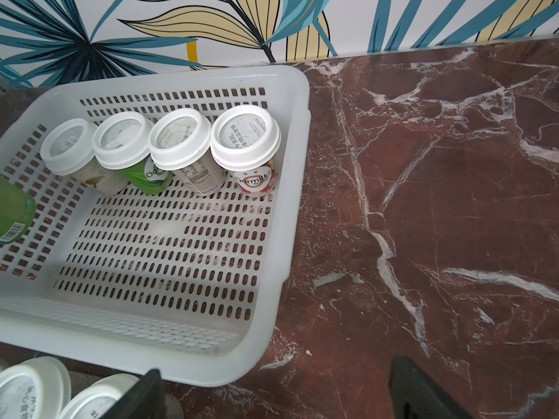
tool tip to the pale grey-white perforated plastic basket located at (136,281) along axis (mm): 176
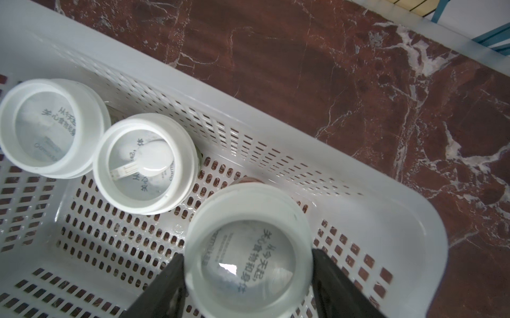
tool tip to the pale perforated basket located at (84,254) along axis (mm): 77
